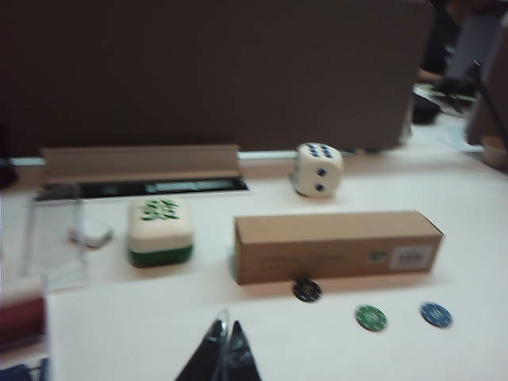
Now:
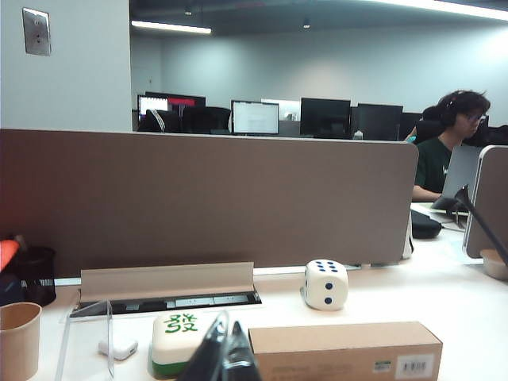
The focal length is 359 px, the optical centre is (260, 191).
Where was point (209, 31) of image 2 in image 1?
out of view
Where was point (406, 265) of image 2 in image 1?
[402, 151]
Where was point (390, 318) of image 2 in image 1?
[382, 206]
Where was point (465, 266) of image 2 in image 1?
[463, 153]
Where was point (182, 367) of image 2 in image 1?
[163, 256]
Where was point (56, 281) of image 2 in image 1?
[14, 161]
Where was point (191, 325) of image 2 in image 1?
[171, 213]
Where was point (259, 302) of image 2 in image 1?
[246, 188]
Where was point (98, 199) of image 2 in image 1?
[48, 64]
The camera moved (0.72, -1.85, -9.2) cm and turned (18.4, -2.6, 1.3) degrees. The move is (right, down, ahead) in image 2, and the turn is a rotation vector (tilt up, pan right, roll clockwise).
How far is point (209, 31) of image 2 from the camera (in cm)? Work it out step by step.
In image 1: out of view, so can't triangulate
Depth ≈ 527.2 cm
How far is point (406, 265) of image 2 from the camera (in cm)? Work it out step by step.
In image 1: (402, 151)
Lens distortion: small
Corrected for the turn = (402, 151) rotated by (-18.4, 2.6, -1.3) degrees = (424, 264)
Disparity in x = 424 - 406 = 18 px
Pixels from centre = 424 - 260 = 164 px
Depth = (focal length * move right - pixels from centre * move ahead) / disparity = (359 * 0.72 - 164 * (-9.2)) / 18 = (258.48 - (-1508.8)) / 18 = 1767.28 / 18 = 98.2 cm
